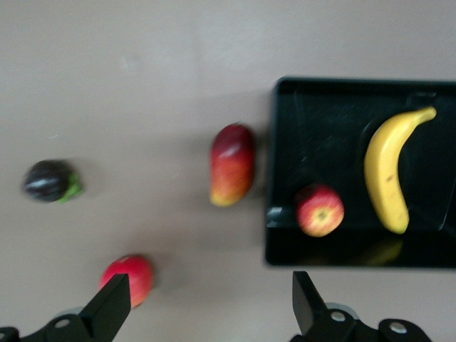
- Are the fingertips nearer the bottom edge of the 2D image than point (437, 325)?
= no
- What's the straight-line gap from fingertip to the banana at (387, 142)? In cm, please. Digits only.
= 33
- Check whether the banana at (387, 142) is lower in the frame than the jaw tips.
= no
